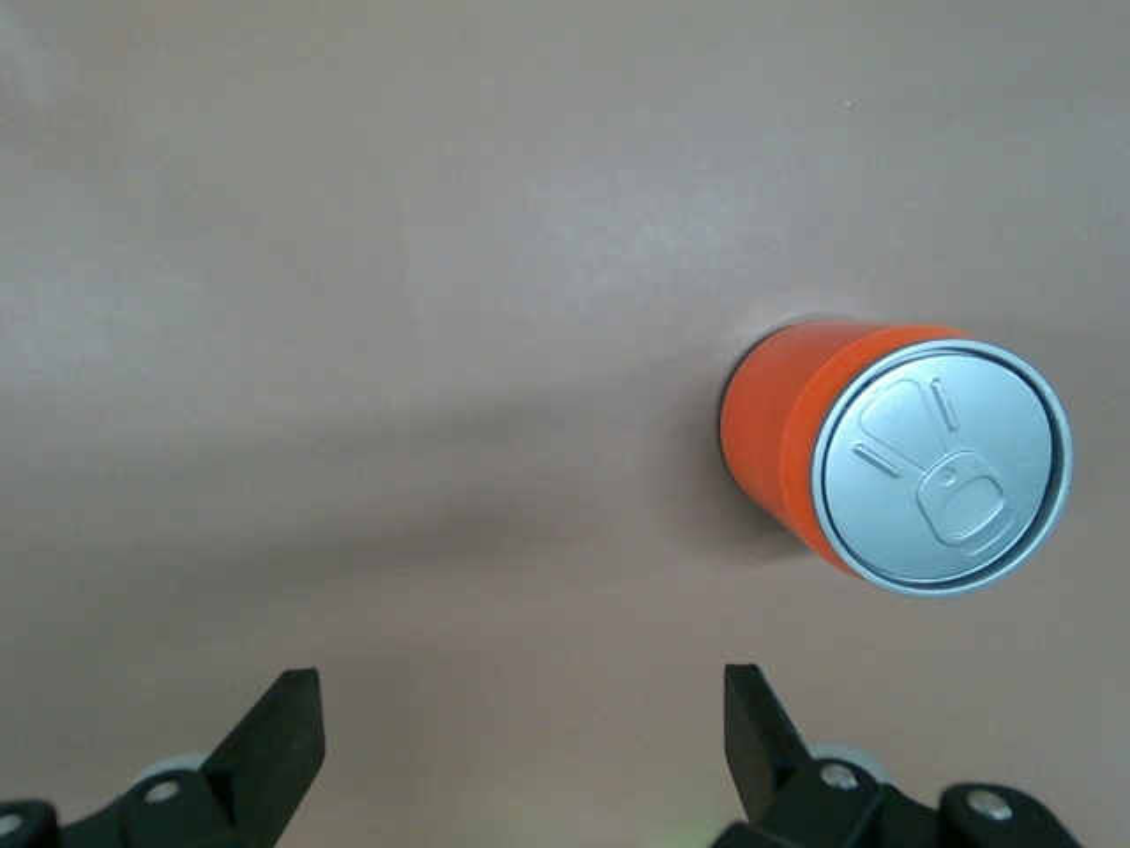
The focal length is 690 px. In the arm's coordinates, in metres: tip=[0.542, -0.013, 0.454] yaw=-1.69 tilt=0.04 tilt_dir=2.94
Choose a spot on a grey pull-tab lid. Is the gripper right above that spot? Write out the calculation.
Grey pull-tab lid: pixel (943, 451)
Where the gripper would land: (554, 414)
Error right in the image ~ 0.245 m
Error up in the image ~ 0.001 m
Image right, in the arm's axes = (cos(yaw), sin(yaw)) = (cos(-1.69), sin(-1.69)) = (-0.119, -0.993)
Image up, in the arm's axes = (-sin(yaw), cos(yaw)) = (0.993, -0.119)
Move = error right * image right + error up * image up = 0.245 * (-0.119, -0.993) + 0.001 * (0.993, -0.119) = (-0.028, -0.243) m
Target = tip + move = (0.542, -0.013) + (-0.028, -0.243) = (0.514, -0.256) m
Length of the move = sqrt((-0.028)**2 + (-0.243)**2) = 0.245 m
Lined up (within 0.02 m)? 0.245 >= 0.02, so no
